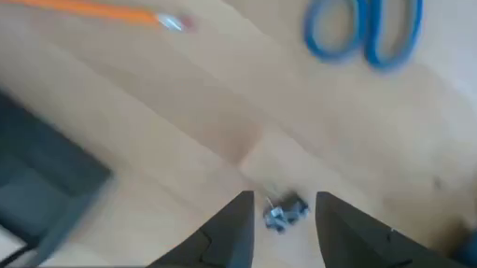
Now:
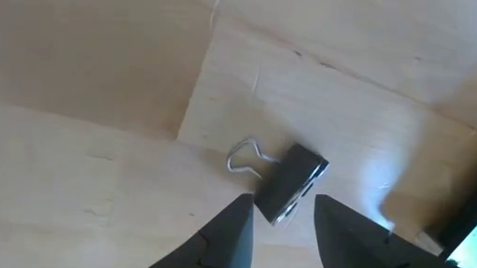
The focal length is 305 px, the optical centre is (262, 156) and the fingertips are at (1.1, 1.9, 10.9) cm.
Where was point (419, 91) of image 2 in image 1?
[374, 190]
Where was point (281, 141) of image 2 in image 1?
[286, 189]
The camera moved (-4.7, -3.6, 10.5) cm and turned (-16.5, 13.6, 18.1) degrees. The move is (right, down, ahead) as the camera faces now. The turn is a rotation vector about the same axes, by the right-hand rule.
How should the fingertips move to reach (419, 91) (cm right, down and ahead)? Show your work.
Match in image 1: (374, 190)
Lens distortion: small
Corrected for the turn = (374, 190) rotated by (16.5, -13.6, -18.1) degrees = (290, 79)
Parallax in x = 290 - 419 = -129 px
Pixels from centre = 290 - 262 = 28 px
Depth = (focal length × move right - pixels from centre × move ahead) / parallax = (305 × (-4.7) - 28 × 10.5) / (-129) = (-1433.5 - 294) / (-129) = -1727.5 / (-129) = 13.4 cm
Right of the camera = (x - centre x) × depth / focal length = (419 - 262) × 13.4 / 305 = 6.9 cm
Down from the camera = (y - centre y) × depth / focal length = (91 - 156) × 13.4 / 305 = -2.9 cm
From the fingertips = (right, down, depth) - fingertips = (6.9, -2.9, 13.4) - (1.1, 1.9, 10.9) = (5.8, -4.8, 2.5) cm
Between the fingers? no
